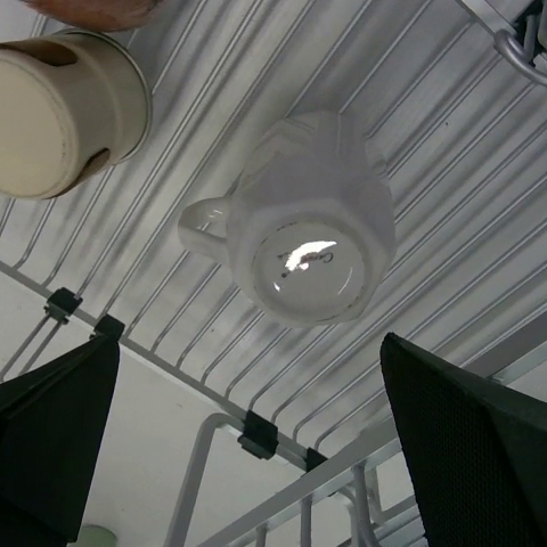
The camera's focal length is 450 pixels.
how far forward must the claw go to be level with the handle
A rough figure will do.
12 centimeters.
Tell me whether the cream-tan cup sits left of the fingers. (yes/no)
Yes.
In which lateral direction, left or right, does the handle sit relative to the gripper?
Left.
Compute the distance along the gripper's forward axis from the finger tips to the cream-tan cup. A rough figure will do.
9 centimeters.
